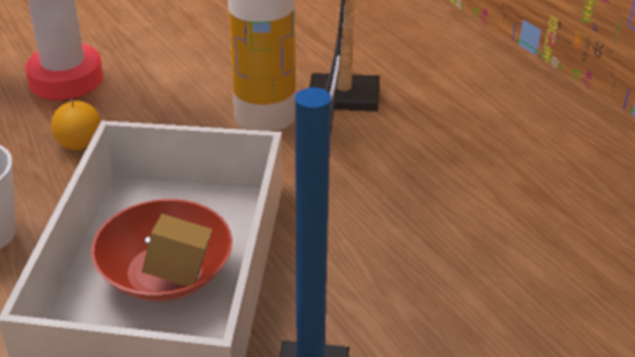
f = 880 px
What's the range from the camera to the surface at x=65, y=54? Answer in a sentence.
The range from the camera to the surface at x=65, y=54 is 110.5 centimeters.
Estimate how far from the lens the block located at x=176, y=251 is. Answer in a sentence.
Measured from the camera, the block located at x=176, y=251 is 80.2 centimeters away.
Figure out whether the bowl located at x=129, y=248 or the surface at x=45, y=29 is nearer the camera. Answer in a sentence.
Between the bowl located at x=129, y=248 and the surface at x=45, y=29, the nearer to the camera turns out to be the bowl located at x=129, y=248.
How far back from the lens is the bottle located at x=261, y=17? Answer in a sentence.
Along the camera's viewing axis, the bottle located at x=261, y=17 is 97.4 centimeters out.
